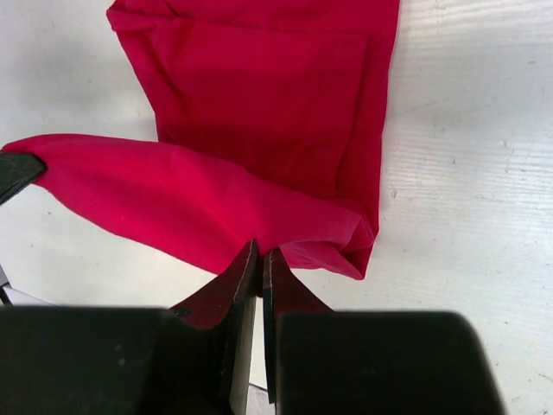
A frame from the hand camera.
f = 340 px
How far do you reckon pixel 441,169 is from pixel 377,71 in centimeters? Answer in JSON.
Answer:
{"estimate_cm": 8.0}
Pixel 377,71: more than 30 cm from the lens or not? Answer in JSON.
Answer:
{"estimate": false}
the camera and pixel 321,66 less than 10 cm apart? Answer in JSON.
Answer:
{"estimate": false}
